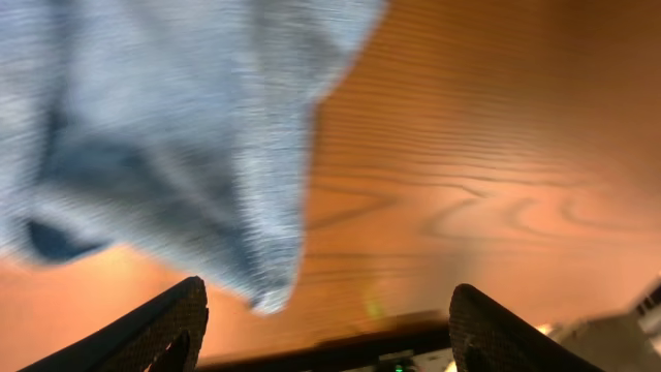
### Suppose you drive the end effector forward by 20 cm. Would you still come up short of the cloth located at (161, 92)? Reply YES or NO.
NO

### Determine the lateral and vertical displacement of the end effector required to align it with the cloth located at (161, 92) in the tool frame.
Move the gripper 8.5 cm to the left and 4.3 cm up.

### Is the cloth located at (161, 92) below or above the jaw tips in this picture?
The cloth located at (161, 92) appears above the jaw tips in the picture.

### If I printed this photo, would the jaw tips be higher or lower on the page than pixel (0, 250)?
In the photo, the jaw tips appear lower than pixel (0, 250).

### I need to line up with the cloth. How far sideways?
About 8.5 cm to the left.

